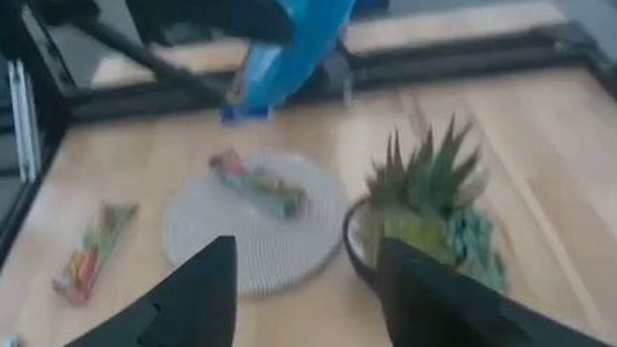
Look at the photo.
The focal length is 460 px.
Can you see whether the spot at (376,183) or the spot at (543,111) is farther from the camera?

The spot at (543,111).

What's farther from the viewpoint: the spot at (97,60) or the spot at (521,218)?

The spot at (97,60).

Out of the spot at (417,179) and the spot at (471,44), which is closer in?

The spot at (417,179).

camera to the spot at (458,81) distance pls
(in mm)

643 mm.

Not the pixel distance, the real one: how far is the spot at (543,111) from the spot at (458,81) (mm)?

112 mm.

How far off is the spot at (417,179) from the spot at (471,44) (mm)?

384 mm.

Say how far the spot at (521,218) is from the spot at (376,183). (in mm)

166 mm.

